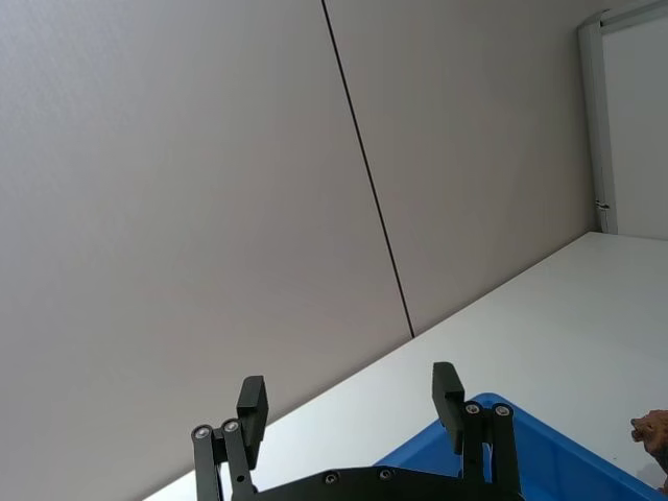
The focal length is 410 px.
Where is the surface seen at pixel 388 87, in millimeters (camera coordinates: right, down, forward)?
(68, -203, 529)

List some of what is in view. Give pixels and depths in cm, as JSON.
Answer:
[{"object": "box", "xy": [527, 453], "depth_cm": 32.9}]

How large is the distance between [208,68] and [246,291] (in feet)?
0.814

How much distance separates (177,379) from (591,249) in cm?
66.7

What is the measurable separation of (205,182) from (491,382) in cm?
39.4

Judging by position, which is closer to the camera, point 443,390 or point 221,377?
point 443,390

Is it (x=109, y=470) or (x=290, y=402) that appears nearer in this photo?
(x=109, y=470)

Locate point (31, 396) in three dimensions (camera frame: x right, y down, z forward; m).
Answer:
(-0.293, 0.146, 0.392)

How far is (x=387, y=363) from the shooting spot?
0.557 metres

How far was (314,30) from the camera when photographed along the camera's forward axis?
477mm

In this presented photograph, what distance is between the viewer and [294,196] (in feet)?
1.621

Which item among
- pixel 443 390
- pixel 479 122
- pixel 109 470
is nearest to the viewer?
pixel 443 390

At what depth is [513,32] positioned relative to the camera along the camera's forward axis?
604mm

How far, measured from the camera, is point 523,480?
1.120 ft

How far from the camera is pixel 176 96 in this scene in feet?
1.378

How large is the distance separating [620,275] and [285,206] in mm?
501

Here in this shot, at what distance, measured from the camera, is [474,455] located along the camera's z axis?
0.459ft

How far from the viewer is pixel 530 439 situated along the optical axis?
32.1 centimetres
